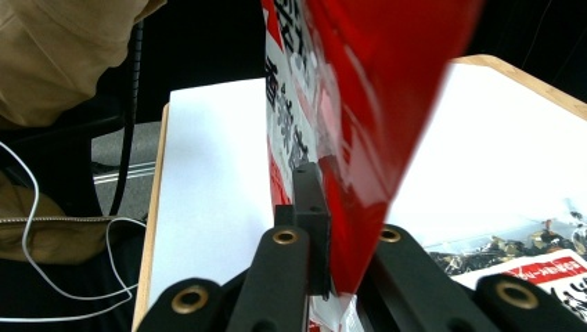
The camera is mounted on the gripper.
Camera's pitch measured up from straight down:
47 deg
